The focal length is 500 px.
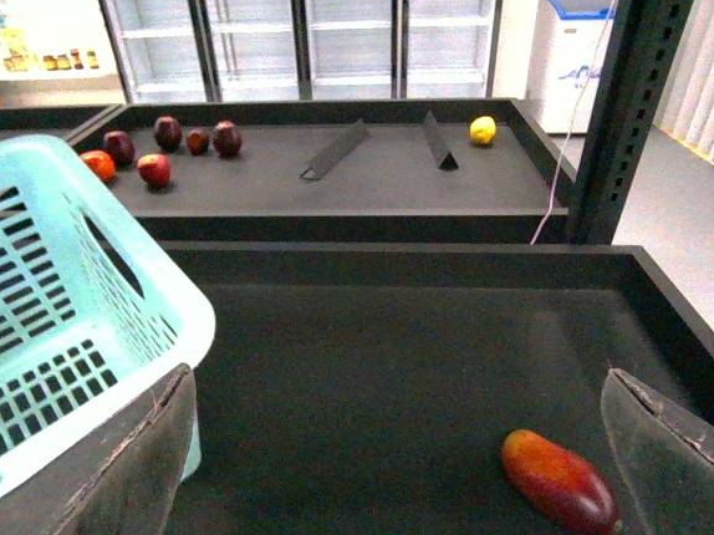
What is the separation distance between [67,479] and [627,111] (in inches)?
30.39

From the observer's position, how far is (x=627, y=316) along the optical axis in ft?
2.45

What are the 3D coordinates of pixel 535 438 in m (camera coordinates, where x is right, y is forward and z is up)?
(0.187, 0.515, -0.179)

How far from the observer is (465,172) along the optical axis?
1.20 meters

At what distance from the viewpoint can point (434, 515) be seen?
1.604 feet

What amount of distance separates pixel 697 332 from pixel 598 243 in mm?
220

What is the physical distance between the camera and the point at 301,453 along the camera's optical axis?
1.829 ft

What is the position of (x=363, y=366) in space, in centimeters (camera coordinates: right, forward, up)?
(0.9, 67.2, -13.4)

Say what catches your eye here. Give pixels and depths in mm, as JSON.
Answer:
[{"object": "apple", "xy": [152, 168], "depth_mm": 1162}, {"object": "oblong orange-red fruit", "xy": [559, 480], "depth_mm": 467}, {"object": "dark bench", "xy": [431, 325], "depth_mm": 741}]

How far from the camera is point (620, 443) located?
3.68 inches

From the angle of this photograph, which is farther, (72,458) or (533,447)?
(533,447)

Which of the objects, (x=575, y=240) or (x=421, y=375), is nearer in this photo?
(x=421, y=375)

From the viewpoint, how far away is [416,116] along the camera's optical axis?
4.955 feet

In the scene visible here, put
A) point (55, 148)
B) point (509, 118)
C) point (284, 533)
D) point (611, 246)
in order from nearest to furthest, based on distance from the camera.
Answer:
point (55, 148) → point (284, 533) → point (611, 246) → point (509, 118)

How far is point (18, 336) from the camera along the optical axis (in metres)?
0.51

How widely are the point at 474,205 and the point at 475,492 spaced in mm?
666

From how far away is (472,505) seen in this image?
49.5 centimetres

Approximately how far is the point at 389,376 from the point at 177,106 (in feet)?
4.12
